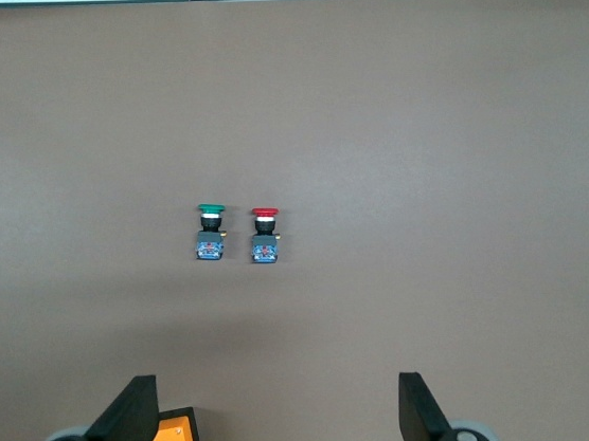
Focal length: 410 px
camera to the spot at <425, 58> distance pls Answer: approx. 60.4 cm
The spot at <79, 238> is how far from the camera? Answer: approx. 60.5 cm
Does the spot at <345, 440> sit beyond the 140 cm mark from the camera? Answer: no
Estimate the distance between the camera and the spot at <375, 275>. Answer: approx. 60.8 cm
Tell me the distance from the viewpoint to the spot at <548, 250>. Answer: approx. 60.7 cm
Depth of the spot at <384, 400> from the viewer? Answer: approx. 60.8 cm
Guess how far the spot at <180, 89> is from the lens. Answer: approx. 60.4 cm
